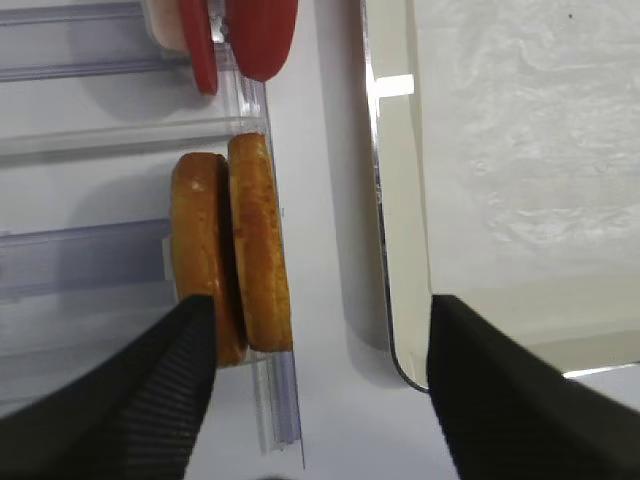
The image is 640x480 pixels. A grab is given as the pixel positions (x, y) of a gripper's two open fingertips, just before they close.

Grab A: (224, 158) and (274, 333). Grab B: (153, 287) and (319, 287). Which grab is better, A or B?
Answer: B

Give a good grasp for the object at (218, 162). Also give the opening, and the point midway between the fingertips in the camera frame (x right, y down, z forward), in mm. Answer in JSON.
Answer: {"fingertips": [[155, 261], [308, 238]], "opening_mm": 65, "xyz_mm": [-38, 14, 209]}

